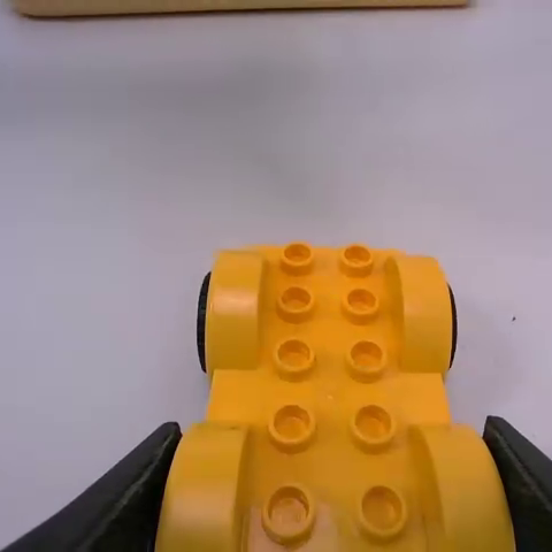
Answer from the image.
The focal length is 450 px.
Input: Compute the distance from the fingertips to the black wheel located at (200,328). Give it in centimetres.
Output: 4.2 cm
